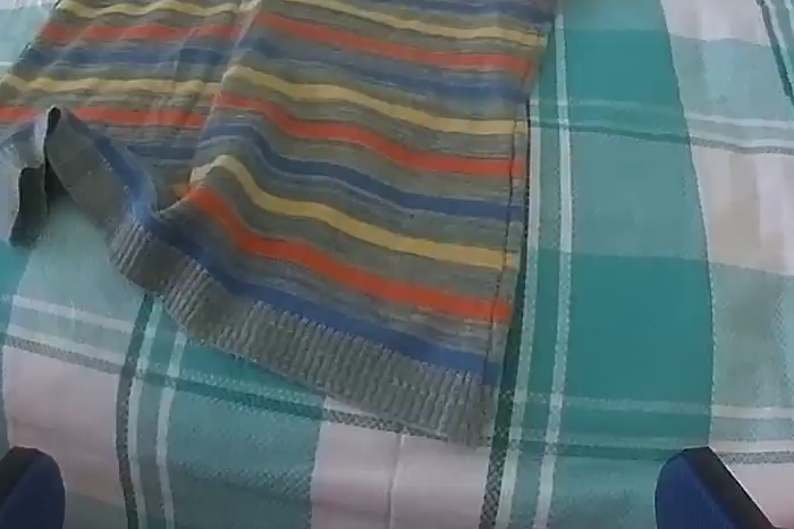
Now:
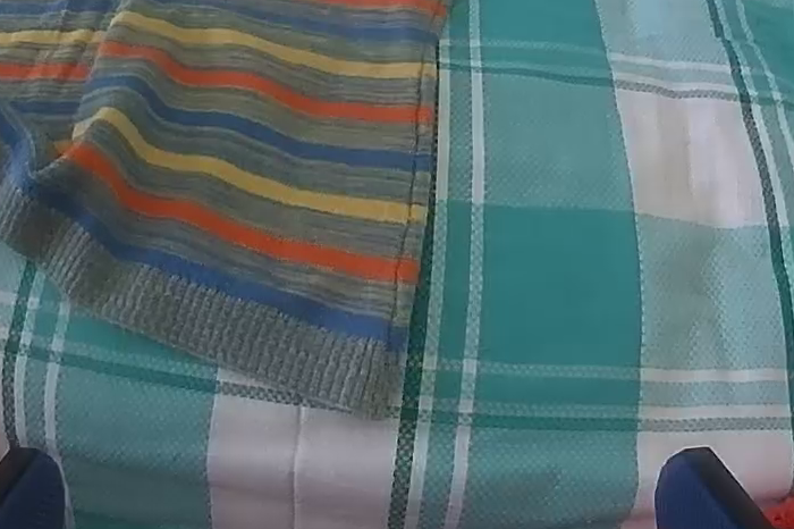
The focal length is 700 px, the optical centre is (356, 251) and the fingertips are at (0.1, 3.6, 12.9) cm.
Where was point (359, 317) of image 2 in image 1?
[457, 353]
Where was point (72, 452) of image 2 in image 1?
[180, 470]
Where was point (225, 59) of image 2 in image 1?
[332, 113]
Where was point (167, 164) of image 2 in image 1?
[279, 209]
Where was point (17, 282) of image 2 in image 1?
[135, 312]
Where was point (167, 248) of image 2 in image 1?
[280, 285]
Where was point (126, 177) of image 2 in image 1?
[242, 220]
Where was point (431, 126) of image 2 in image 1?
[524, 180]
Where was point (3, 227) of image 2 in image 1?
[125, 262]
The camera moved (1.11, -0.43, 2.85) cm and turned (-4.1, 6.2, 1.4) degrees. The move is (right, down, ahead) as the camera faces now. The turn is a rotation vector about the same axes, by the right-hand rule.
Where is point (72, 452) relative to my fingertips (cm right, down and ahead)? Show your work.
Same point in image 1: (180, 470)
Lens distortion: too large to triangulate
Estimated depth ≈ 28.8 cm
Right of the camera ≈ -12.9 cm
Down from the camera ≈ 9.1 cm
Offset = (right, down, depth) − fingertips = (-12.9, 9.1, 28.8) − (0.1, 3.6, 12.9) = (-13.0, 5.5, 15.9) cm
Between the fingers? no
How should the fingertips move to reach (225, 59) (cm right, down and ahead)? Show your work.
Same point in image 1: (332, 113)
Lens distortion: too large to triangulate
Estimated depth ≈ 34.8 cm
Right of the camera ≈ -6.8 cm
Down from the camera ≈ -9.9 cm
Offset = (right, down, depth) − fingertips = (-6.8, -9.9, 34.8) − (0.1, 3.6, 12.9) = (-6.9, -13.5, 21.9) cm
Between the fingers? no
